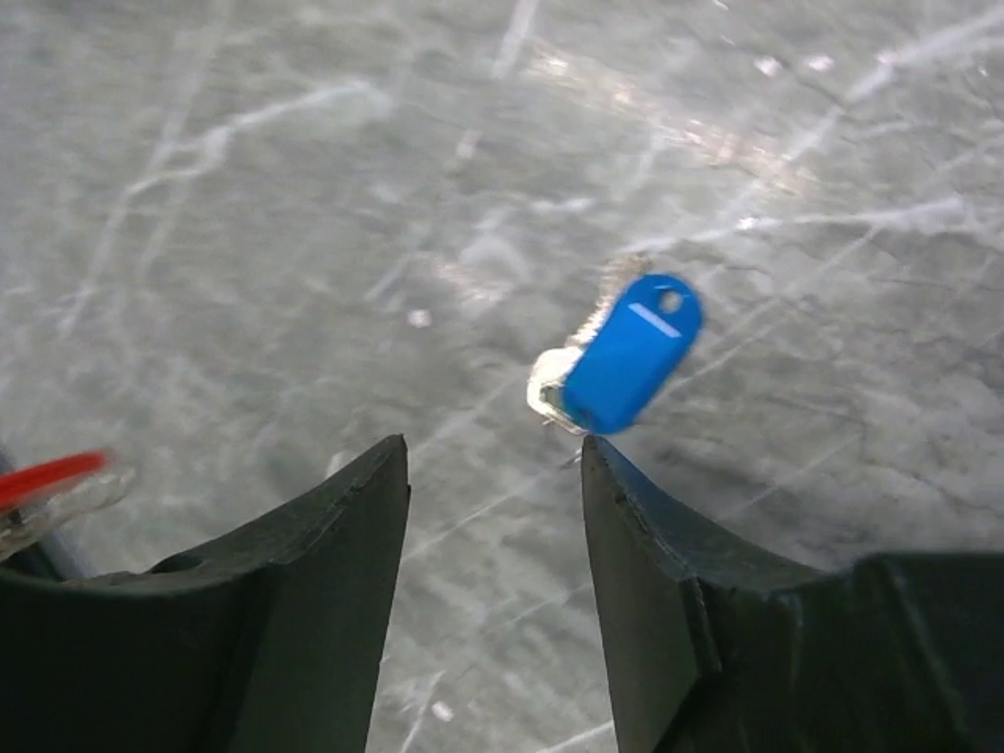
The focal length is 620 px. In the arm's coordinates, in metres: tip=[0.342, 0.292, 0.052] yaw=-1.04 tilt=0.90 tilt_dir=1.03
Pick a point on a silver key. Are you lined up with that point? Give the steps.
Silver key: at (549, 372)
Spot straight below the gripper: (564, 423)
Error right in the picture ≈ -0.004 m
Error up in the picture ≈ 0.014 m
Picture right, in the arm's axes = (cos(yaw), sin(yaw)) = (cos(-1.04), sin(-1.04)) = (0.506, -0.862)
Picture up, in the arm's axes = (-sin(yaw), cos(yaw)) = (0.862, 0.506)
Move = error right × picture right + error up × picture up = -0.004 × (0.506, -0.862) + 0.014 × (0.862, 0.506) = (0.010, 0.011) m
New position = tip + move = (0.342, 0.292) + (0.010, 0.011) = (0.352, 0.303) m
Length of the move = √(0.010² + 0.011²) = 0.015 m
Lined up (within 0.02 m)? 0.015 < 0.02, so yes
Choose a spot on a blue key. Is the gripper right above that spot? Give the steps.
Blue key: at (643, 341)
Spot straight below the gripper: (564, 423)
Error right in the picture ≈ 0.025 m
Error up in the picture ≈ 0.025 m
Picture right, in the arm's axes = (cos(yaw), sin(yaw)) = (cos(-1.04), sin(-1.04)) = (0.506, -0.862)
Picture up, in the arm's axes = (-sin(yaw), cos(yaw)) = (0.862, 0.506)
Move = error right × picture right + error up × picture up = 0.025 × (0.506, -0.862) + 0.025 × (0.862, 0.506) = (0.034, -0.009) m
New position = tip + move = (0.342, 0.292) + (0.034, -0.009) = (0.376, 0.283) m
Length of the move = √(0.034² + (-0.009)²) = 0.035 m
Lined up (within 0.02 m)? 0.035 ≥ 0.02, so no
